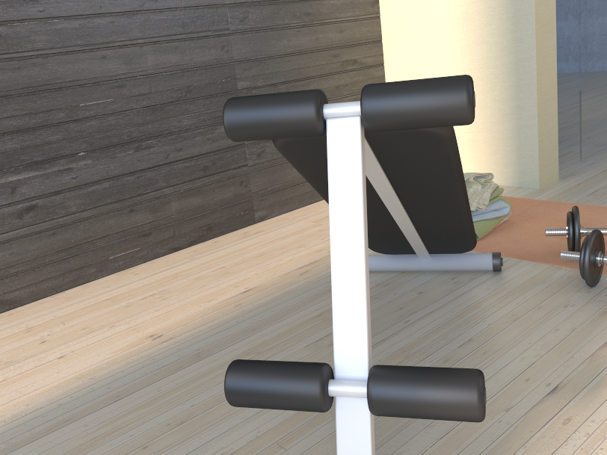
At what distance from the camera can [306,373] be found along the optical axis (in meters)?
1.13

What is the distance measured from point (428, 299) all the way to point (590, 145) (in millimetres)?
2008

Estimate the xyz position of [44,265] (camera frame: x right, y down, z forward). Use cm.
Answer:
(-98, 14, 247)

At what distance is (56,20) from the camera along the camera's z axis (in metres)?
2.37

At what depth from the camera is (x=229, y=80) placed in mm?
2943

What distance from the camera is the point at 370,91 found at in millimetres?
1109

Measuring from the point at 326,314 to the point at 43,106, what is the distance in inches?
50.7

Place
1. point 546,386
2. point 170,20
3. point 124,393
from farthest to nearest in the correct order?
point 170,20
point 124,393
point 546,386

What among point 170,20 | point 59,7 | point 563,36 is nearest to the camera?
point 59,7

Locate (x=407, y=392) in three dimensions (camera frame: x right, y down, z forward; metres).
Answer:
(0.16, 0.26, 1.07)

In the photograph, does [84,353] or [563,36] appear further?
[563,36]

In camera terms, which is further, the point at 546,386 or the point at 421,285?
the point at 421,285

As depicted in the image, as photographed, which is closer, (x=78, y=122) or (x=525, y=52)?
(x=78, y=122)

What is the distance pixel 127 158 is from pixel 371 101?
1.75 metres

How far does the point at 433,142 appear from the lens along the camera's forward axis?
124cm

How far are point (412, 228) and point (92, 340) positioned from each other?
3.43 ft

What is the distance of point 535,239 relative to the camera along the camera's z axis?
2.52 metres

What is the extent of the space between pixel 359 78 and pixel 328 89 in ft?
0.79

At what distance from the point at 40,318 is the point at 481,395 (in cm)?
173

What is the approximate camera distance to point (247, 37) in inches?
117

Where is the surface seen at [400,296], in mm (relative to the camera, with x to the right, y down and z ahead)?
(308, 221, 2139)

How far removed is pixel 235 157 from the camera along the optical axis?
9.92 feet

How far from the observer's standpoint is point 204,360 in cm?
186
